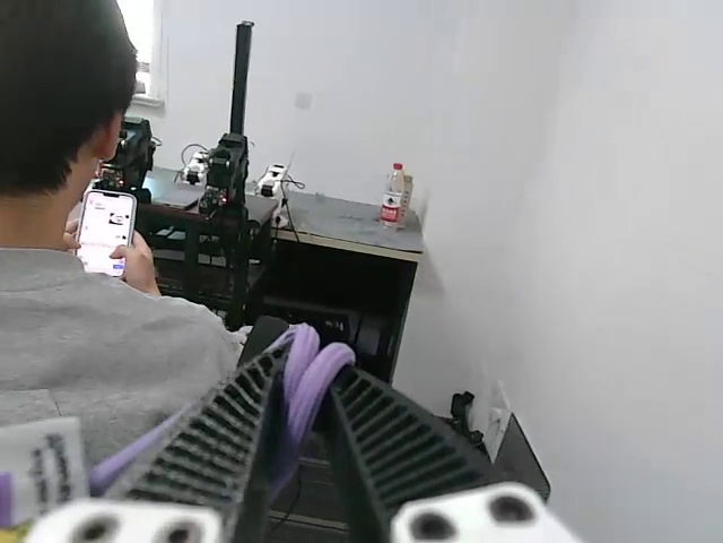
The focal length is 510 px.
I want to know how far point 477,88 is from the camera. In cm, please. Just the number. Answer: 170.4
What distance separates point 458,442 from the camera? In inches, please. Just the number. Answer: 3.8
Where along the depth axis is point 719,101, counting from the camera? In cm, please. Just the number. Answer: 73.8
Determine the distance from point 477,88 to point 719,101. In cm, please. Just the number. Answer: 103.5
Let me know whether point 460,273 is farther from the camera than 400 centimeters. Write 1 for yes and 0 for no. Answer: 0
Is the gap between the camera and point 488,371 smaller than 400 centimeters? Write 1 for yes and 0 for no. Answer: 1
